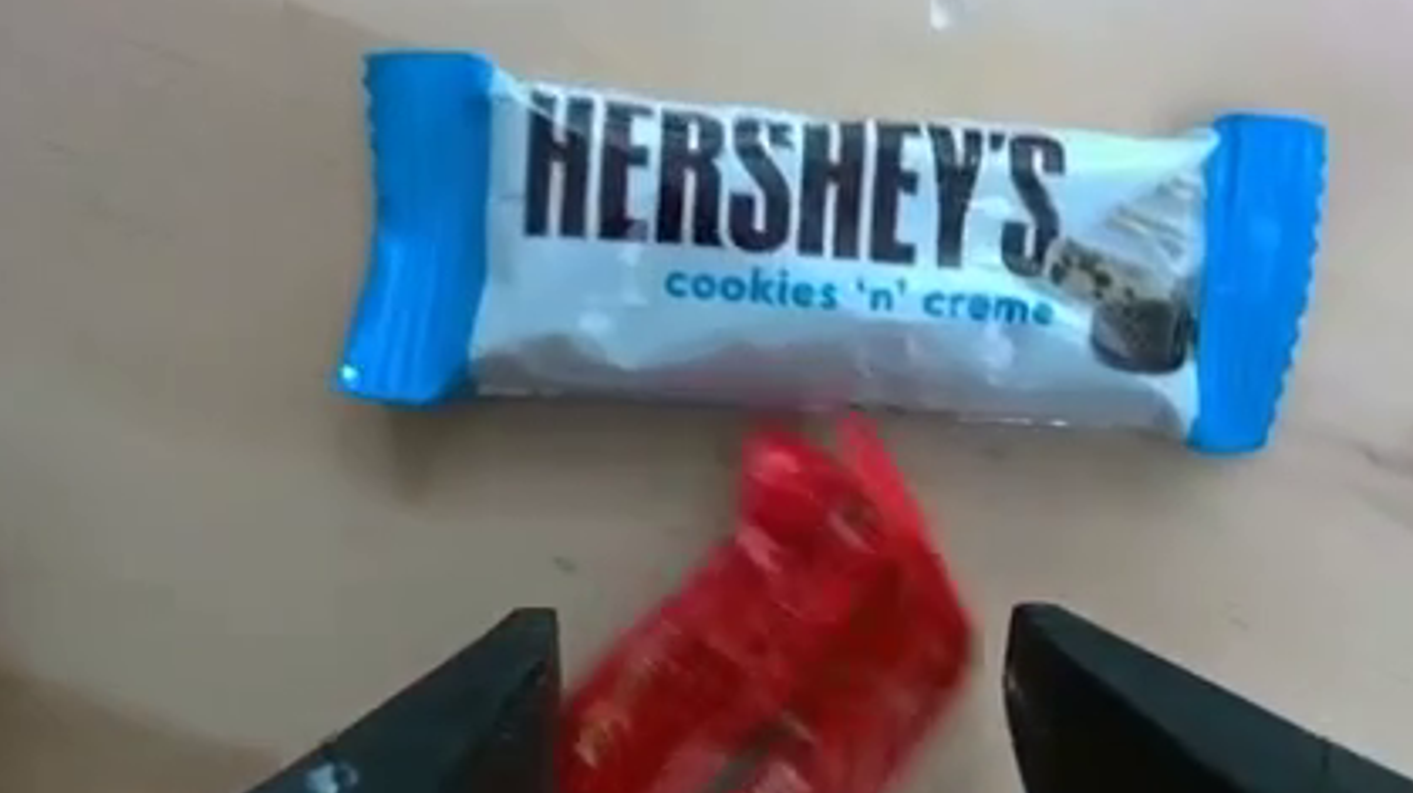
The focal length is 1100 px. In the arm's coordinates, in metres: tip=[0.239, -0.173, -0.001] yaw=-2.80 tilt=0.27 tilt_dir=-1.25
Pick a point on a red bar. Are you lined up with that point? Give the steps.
Red bar: at (750, 720)
Going straight down, the gripper lands at: (816, 663)
Error right in the picture ≈ -0.007 m
Error up in the picture ≈ -0.004 m
Picture right, in the arm's axes = (cos(yaw), sin(yaw)) = (cos(-2.80), sin(-2.80)) = (-0.942, -0.335)
Picture up, in the arm's axes = (-sin(yaw), cos(yaw)) = (0.335, -0.942)
Move = error right · picture right + error up · picture up = -0.007 · (-0.942, -0.335) + (-0.004) · (0.335, -0.942) = (0.005, 0.006) m
Goal = tip + move = (0.239, -0.173) + (0.005, 0.006) = (0.244, -0.167) m
Length of the move = √(0.005² + 0.006²) = 0.008 m
Lined up (within 0.02 m)? 0.008 < 0.02, so yes
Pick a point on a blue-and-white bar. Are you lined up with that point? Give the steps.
Blue-and-white bar: at (824, 234)
Going straight down, the gripper lands at: (816, 663)
Error right in the picture ≈ 0.000 m
Error up in the picture ≈ 0.041 m
Picture right, in the arm's axes = (cos(yaw), sin(yaw)) = (cos(-2.80), sin(-2.80)) = (-0.942, -0.335)
Picture up, in the arm's axes = (-sin(yaw), cos(yaw)) = (0.335, -0.942)
Move = error right · picture right + error up · picture up = 0.000 · (-0.942, -0.335) + 0.041 · (0.335, -0.942) = (0.014, -0.039) m
Goal = tip + move = (0.239, -0.173) + (0.014, -0.039) = (0.253, -0.212) m
Length of the move = √(0.014² + (-0.039)²) = 0.041 m
Lined up (within 0.02 m)? 0.041 ≥ 0.02, so no
